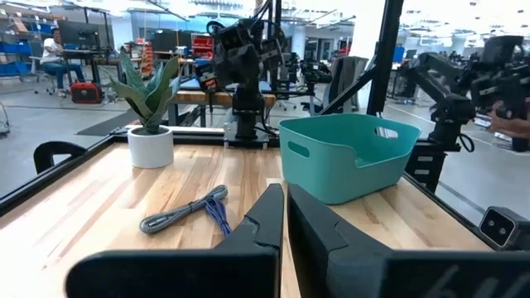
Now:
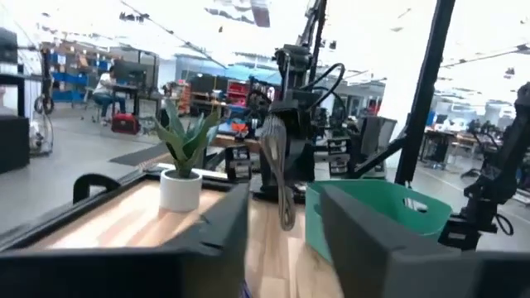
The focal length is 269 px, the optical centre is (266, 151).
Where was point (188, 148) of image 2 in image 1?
[151, 102]
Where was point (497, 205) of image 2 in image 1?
[460, 126]
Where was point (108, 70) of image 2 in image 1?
[52, 34]
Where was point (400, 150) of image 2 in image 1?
[370, 81]
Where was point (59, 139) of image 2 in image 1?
[14, 117]
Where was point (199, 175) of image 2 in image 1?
[168, 130]
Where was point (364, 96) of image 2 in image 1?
[335, 38]
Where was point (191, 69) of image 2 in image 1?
[149, 25]
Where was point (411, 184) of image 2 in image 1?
[382, 114]
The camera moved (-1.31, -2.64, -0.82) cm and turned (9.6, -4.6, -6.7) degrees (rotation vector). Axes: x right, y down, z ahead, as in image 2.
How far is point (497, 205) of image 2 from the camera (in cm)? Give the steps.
Same point in image 1: (460, 126)
Lens distortion: small
With the camera's turn undone = (460, 126) rotated by (-9.6, 4.6, 6.7) degrees = (495, 197)
Parallax in y = 197 - 205 = -8 px, too small to triangulate
Depth ≈ 74.9 cm
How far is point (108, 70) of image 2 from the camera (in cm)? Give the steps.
Same point in image 1: (52, 34)
Lens distortion: small
With the camera's turn undone = (52, 34) rotated by (-9.6, 4.6, 6.7) degrees = (107, 69)
Parallax in x = 107 - 108 = -1 px, too small to triangulate
Depth ≈ 496.7 cm
